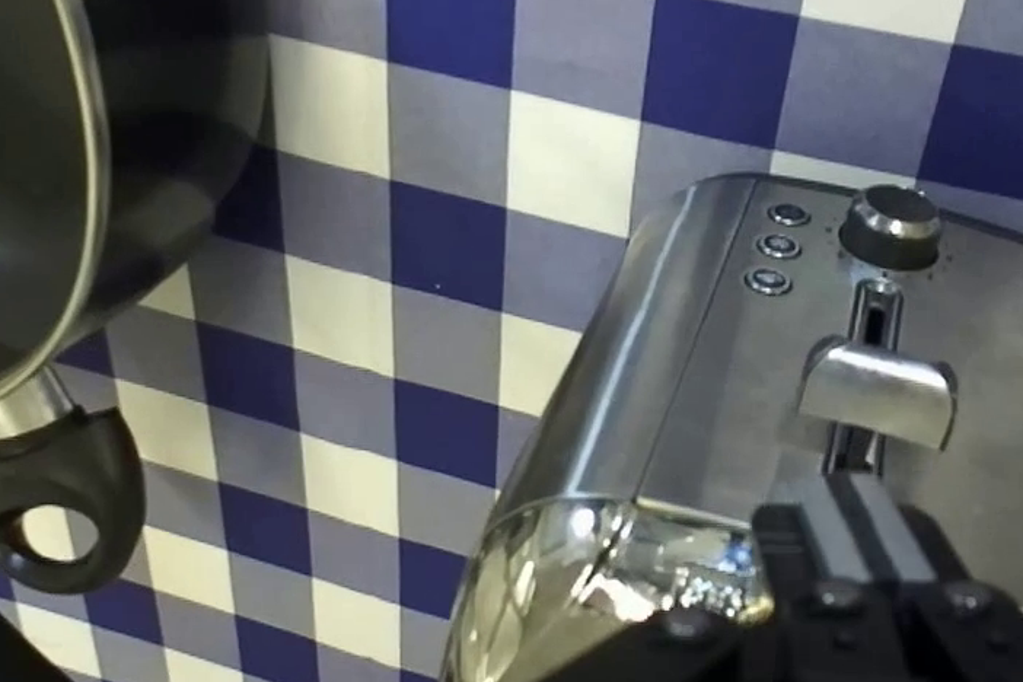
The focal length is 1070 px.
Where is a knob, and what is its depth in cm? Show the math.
Pixel: (891, 225)
Endpoints: (844, 221), (941, 233)
Span in the image = √((941 − 844)² + (233 − 221)²) = 98 px
Real span ≈ 2.5 cm
Depth = focal length × real span / span in the image = 1070 × 2.5 / 98 = 27.3 cm
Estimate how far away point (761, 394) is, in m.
0.239
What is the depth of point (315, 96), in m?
0.368
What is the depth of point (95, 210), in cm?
27.4
